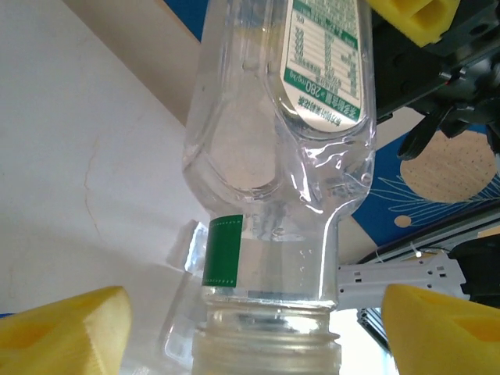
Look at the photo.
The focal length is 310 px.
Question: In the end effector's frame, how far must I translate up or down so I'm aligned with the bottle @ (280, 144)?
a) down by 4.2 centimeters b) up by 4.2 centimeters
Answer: b)

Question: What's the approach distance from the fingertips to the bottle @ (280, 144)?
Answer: 2.3 centimeters.

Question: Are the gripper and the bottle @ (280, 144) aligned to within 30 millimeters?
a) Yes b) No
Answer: b)

